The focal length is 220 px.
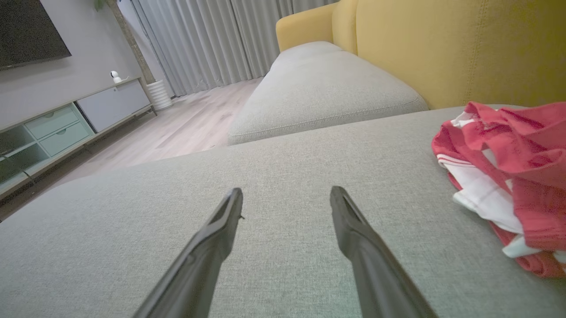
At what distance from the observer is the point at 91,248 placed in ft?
0.82

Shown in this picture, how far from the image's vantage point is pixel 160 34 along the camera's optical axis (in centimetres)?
320.1

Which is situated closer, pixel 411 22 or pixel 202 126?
pixel 411 22

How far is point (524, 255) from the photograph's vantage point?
13.5 cm

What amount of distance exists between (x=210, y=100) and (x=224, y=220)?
10.083 ft

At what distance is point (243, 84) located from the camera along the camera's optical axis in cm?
323.9

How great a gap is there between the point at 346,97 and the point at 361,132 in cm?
26.6

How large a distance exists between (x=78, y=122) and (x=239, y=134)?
7.002 feet

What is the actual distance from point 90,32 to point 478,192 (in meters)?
3.46

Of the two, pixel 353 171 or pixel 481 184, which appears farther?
pixel 353 171

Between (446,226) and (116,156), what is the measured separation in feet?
7.42

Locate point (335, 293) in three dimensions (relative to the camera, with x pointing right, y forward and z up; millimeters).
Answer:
(37, 153, -82)

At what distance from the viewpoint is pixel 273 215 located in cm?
22.4

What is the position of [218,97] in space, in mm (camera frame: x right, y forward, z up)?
(-875, 2914, 1067)

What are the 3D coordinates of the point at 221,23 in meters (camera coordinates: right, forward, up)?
(-0.895, 3.112, 2.235)

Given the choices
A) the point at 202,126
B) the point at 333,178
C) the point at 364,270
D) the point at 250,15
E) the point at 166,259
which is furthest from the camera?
the point at 250,15

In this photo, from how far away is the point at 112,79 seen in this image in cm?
245.0

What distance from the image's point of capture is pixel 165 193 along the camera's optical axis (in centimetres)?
31.3

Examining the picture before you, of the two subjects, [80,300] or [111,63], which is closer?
[80,300]

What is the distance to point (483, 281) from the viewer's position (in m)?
0.14

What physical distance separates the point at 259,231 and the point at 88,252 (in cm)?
21.1

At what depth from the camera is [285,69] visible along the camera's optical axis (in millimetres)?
1124

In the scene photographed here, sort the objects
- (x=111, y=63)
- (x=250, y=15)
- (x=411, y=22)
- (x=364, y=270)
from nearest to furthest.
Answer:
1. (x=364, y=270)
2. (x=411, y=22)
3. (x=111, y=63)
4. (x=250, y=15)
